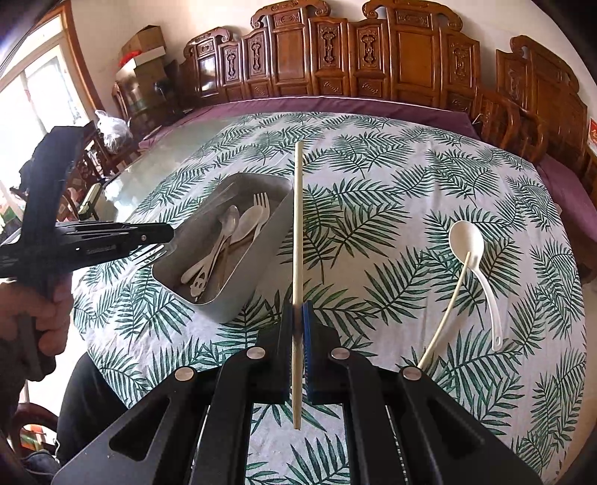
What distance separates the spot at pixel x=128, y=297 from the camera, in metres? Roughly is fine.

0.30 m

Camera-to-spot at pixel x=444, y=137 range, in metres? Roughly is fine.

0.44 m

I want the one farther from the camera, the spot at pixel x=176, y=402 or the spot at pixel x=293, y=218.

The spot at pixel x=293, y=218

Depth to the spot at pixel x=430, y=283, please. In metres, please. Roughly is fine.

0.24 m

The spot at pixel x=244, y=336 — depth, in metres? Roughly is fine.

0.24 m

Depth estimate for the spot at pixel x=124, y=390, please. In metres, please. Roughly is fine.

0.20 m

